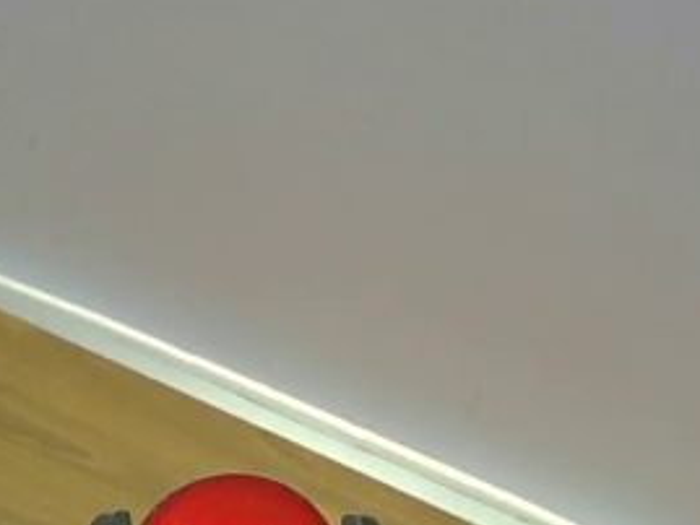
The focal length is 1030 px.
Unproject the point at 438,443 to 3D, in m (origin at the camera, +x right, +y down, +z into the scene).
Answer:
(0.055, 0.112, 0.630)

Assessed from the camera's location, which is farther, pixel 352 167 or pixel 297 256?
pixel 297 256

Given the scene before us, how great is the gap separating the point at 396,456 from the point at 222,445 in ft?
0.361

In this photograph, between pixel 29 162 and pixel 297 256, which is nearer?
pixel 297 256

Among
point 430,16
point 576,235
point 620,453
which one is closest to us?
point 430,16

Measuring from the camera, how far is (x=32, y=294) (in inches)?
28.11

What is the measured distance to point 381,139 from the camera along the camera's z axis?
50.8 cm

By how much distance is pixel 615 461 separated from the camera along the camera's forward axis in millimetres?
573

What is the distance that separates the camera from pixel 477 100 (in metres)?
0.469

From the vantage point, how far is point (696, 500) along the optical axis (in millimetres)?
563

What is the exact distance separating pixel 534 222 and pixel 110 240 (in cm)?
28.4

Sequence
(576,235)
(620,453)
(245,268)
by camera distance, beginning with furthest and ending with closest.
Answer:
(245,268) > (620,453) > (576,235)

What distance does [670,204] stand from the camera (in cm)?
46.0

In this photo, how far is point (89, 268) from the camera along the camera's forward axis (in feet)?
2.224

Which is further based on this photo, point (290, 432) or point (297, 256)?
point (290, 432)

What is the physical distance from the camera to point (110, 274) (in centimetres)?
67.2

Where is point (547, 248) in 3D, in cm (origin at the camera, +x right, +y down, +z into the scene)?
(9.5, -0.6, 50.5)

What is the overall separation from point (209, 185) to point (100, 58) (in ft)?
0.291

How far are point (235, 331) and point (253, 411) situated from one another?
0.054m

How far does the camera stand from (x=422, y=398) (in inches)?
24.05

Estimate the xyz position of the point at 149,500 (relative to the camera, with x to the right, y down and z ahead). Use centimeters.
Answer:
(-12.1, 14.3, 59.8)

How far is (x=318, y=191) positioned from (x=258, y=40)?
86 mm

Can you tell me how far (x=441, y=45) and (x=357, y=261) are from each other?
0.145 metres
